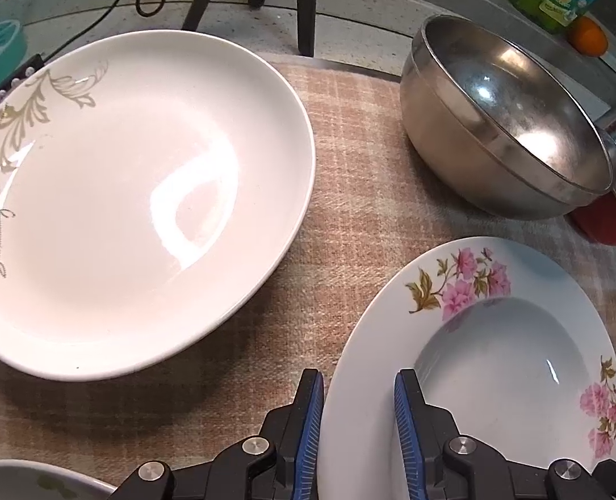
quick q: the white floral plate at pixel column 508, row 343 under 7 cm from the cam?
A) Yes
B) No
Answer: B
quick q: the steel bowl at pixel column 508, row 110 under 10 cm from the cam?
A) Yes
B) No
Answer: B
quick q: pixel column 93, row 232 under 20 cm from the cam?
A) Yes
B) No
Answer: A
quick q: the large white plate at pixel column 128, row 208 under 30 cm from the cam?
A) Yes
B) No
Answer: A
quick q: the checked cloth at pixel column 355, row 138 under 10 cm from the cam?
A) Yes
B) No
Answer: B
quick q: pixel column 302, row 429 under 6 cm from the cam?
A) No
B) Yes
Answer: A
